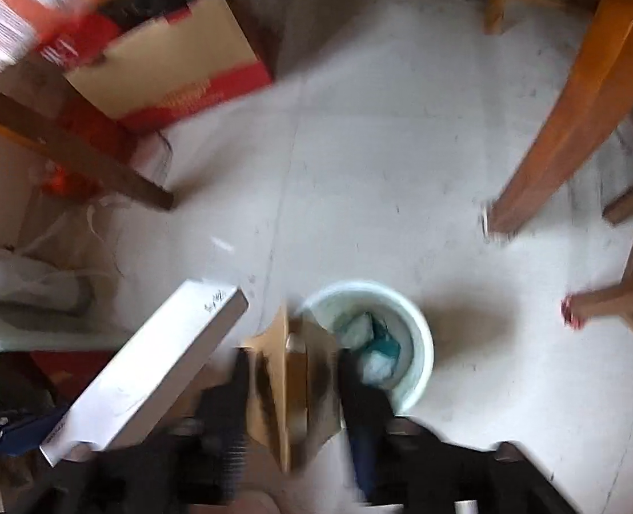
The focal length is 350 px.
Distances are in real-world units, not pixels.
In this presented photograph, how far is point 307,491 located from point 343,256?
428 mm

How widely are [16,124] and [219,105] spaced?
0.483 meters

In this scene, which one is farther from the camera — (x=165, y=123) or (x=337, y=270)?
(x=165, y=123)

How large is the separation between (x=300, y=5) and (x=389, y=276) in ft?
2.458

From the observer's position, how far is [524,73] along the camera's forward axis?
23.42 inches

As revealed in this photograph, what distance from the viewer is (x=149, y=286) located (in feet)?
2.233

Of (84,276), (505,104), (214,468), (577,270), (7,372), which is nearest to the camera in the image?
(214,468)

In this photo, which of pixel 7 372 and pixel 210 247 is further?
pixel 210 247

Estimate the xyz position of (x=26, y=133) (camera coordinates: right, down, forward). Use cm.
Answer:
(-40.6, -18.4, 35.1)

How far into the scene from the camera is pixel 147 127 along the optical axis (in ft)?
2.427

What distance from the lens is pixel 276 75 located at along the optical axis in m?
0.726

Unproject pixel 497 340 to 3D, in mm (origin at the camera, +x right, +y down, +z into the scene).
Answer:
(303, 133, 516)

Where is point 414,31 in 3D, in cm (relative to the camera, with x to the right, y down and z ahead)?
(23.6, -52.3, 67.4)

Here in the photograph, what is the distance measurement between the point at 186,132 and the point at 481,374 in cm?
78.6

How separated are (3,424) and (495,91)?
84.8 cm

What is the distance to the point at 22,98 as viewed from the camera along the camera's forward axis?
25.50 inches

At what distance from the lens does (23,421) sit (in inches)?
4.99

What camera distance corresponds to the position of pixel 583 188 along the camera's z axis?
52.5 cm

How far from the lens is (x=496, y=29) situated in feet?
2.000

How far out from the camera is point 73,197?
67.9 centimetres

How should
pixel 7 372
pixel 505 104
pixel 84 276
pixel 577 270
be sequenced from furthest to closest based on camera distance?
pixel 84 276 > pixel 505 104 > pixel 577 270 > pixel 7 372

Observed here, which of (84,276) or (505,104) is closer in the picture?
(505,104)

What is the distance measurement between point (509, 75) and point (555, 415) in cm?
67.3
